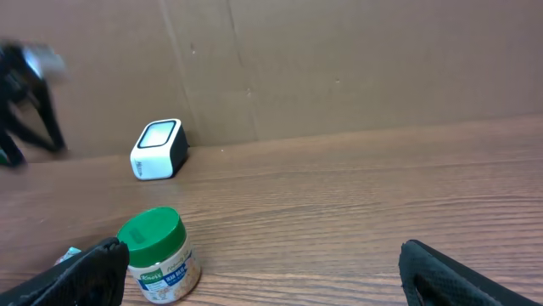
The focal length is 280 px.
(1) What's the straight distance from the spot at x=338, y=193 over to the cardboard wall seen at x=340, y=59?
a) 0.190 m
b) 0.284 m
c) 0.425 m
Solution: b
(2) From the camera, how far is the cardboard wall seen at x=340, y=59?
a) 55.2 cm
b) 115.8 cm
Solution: a
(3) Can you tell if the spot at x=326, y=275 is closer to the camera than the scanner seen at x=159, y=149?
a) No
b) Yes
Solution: b
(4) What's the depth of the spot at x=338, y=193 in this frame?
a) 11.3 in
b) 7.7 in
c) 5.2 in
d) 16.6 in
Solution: d
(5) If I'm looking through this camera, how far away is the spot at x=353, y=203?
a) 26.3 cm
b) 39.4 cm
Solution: b
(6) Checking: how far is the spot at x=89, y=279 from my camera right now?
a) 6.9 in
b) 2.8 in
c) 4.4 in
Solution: b
